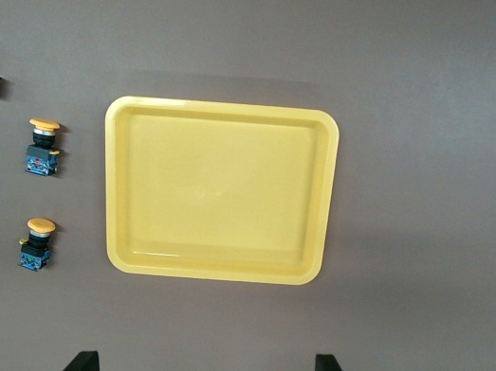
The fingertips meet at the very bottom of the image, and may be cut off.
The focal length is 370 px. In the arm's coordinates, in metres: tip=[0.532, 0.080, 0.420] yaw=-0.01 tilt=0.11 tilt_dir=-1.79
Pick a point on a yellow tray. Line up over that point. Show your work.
Yellow tray: pixel (219, 186)
Going straight down, the gripper lands at: (231, 207)
Error right in the image ≈ -0.018 m
Error up in the image ≈ 0.033 m
Image right, in the arm's axes = (cos(yaw), sin(yaw)) = (cos(-0.01), sin(-0.01)) = (1.000, -0.010)
Image up, in the arm's axes = (-sin(yaw), cos(yaw)) = (0.010, 1.000)
Move = error right * image right + error up * image up = -0.018 * (1.000, -0.010) + 0.033 * (0.010, 1.000) = (-0.018, 0.033) m
New position = tip + move = (0.532, 0.080) + (-0.018, 0.033) = (0.514, 0.113) m
Distance to move = sqrt((-0.018)^2 + 0.033^2) = 0.038 m
Lined up already (within 0.02 m)? 0.038 >= 0.02, so no
